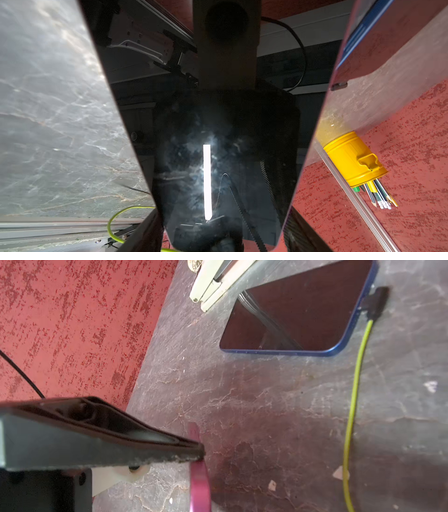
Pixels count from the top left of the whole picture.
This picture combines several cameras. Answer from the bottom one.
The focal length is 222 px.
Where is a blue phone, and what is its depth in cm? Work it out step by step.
Position in the image: (301, 304)
Opposite edges: (219, 344), (389, 291)
Span in the image = √((389 - 219)² + (344 - 291)²) = 178 px
Physical span ≈ 16.0 cm
Distance from the camera = focal length · physical span / span in the image = 222 · 16.0 / 178 = 20.0 cm
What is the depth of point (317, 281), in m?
0.181
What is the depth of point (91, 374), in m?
0.557
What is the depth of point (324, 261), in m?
0.194
